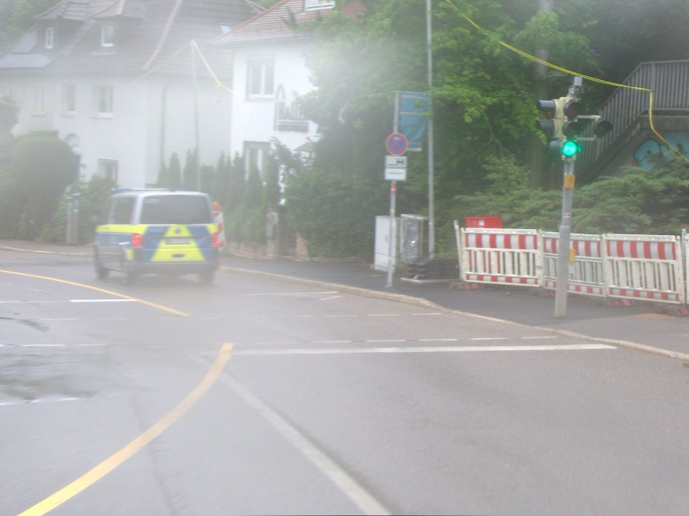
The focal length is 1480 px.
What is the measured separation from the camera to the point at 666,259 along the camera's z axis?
70.7ft

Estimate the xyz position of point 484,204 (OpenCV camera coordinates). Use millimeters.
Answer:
(2863, -1086, 30168)

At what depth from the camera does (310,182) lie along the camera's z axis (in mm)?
36777

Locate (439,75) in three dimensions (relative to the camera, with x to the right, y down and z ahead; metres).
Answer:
(2.07, -3.96, 32.18)

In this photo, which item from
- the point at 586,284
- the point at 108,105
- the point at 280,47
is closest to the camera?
the point at 586,284

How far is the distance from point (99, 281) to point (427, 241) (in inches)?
276

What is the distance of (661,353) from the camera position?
17.0m

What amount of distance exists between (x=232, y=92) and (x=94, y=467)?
1828 inches

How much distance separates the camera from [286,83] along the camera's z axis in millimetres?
45373

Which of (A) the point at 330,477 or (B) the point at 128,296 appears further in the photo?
(B) the point at 128,296

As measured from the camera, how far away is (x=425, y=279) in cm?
2899

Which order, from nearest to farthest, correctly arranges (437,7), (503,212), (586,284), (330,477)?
(330,477) < (586,284) < (503,212) < (437,7)

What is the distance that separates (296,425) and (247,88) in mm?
37715

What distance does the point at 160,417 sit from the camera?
11.6m

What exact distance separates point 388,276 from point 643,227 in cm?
663

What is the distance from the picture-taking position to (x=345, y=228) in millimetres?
36489

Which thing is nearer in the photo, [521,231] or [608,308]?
[608,308]

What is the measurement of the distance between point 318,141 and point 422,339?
83.8ft

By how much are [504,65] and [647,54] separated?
141 inches

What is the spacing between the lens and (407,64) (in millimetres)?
28840

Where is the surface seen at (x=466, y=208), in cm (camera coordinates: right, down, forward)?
(254, -102, 3071)

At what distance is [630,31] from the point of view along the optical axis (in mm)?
31046

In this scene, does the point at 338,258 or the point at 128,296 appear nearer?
the point at 128,296
